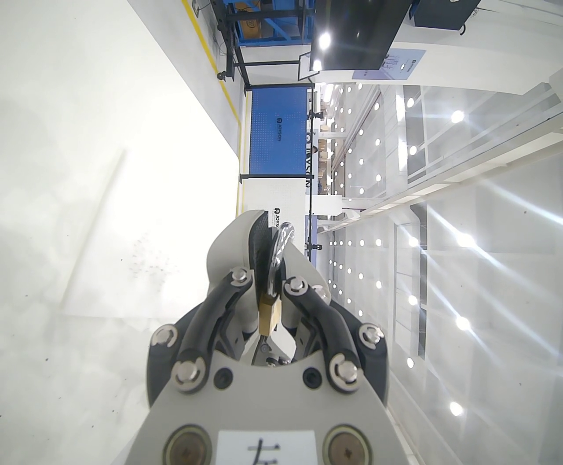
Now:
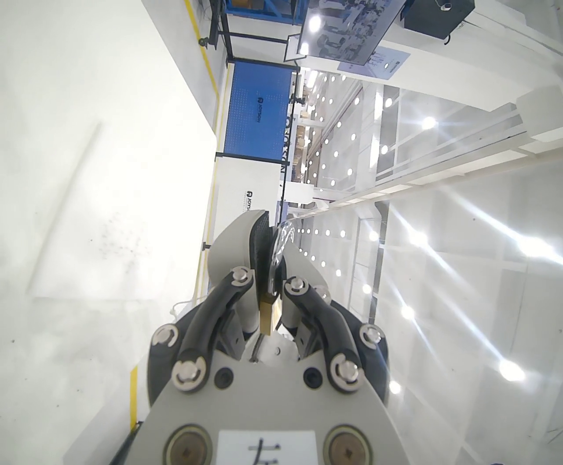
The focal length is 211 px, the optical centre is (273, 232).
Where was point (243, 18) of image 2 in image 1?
[255, 47]
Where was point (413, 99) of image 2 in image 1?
[436, 95]
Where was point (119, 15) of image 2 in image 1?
[134, 53]
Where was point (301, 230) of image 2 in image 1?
[333, 243]
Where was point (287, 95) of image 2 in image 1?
[305, 112]
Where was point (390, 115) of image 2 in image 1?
[414, 115]
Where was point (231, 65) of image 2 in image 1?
[249, 93]
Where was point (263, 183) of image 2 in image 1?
[289, 199]
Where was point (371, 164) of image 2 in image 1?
[400, 166]
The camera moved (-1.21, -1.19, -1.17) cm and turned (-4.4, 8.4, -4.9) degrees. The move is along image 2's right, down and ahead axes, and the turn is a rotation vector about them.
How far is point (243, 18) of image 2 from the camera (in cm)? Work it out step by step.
Same point in image 1: (255, 47)
Lens distortion: too large to triangulate
Estimated depth ≈ 244.5 cm
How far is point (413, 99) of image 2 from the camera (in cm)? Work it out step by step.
Same point in image 1: (436, 95)
Lens distortion: too large to triangulate
Estimated depth ≈ 404.5 cm
